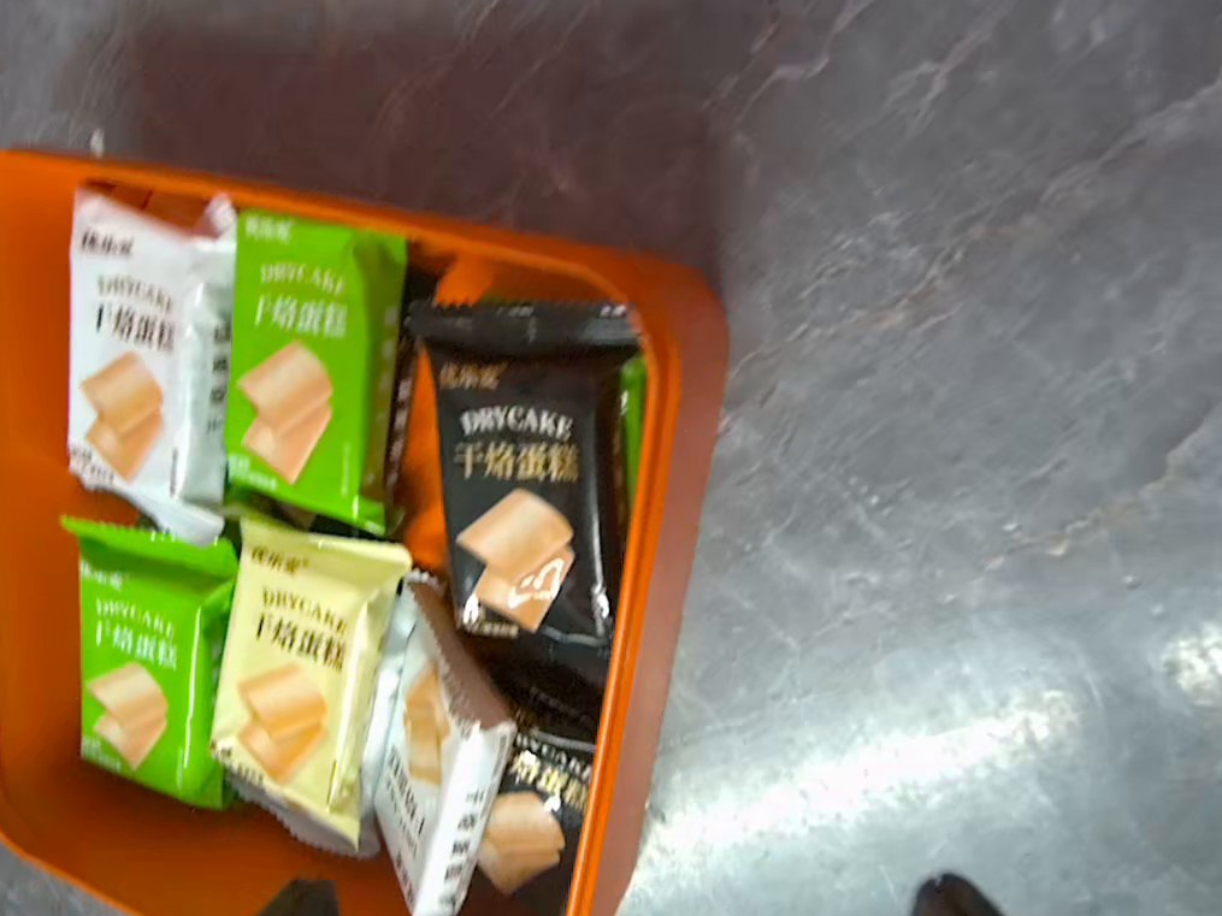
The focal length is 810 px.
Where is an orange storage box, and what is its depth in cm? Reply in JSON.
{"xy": [188, 868], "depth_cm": 23.9}
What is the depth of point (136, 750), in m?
0.247
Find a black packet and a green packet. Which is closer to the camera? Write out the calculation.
Black packet: pixel (525, 356), depth ≈ 19.0 cm
Green packet: pixel (157, 587), depth ≈ 23.3 cm
Comparison: 19.0 < 23.3
Closer: black packet
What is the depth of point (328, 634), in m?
0.220
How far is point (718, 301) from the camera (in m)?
0.196
